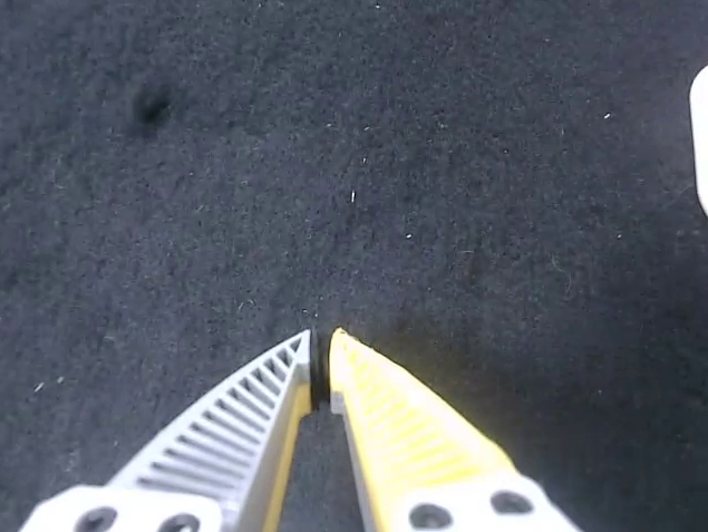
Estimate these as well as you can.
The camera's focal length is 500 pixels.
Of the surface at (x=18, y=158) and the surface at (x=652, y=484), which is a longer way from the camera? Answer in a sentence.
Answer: Checking the surface at (x=18, y=158) against the surface at (x=652, y=484), the farther from the camera turns out to be the surface at (x=18, y=158).
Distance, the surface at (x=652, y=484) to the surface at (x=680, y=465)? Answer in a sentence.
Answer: The direct distance between the surface at (x=652, y=484) and the surface at (x=680, y=465) works out to 0.5 in.
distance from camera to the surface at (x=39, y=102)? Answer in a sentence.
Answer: The camera depth at the surface at (x=39, y=102) is 7.9 in.
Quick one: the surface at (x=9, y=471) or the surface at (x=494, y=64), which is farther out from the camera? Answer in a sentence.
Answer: Between the surface at (x=9, y=471) and the surface at (x=494, y=64), the one that lies farther from the camera is the surface at (x=494, y=64).
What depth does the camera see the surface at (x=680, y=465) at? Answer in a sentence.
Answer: From where the picture was taken, the surface at (x=680, y=465) is about 6.5 in away.
